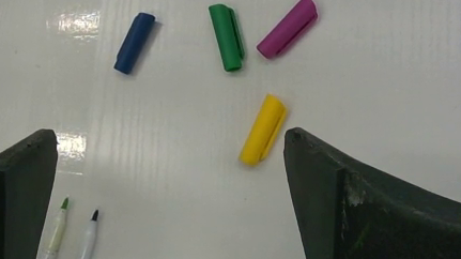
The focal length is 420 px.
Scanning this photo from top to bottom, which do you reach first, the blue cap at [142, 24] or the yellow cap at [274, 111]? the blue cap
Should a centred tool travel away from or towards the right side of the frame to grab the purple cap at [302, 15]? towards
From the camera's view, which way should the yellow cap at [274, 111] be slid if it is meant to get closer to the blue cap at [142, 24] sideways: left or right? left
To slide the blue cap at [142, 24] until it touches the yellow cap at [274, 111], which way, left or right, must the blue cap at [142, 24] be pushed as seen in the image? right
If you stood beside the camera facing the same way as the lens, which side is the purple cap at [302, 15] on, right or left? right
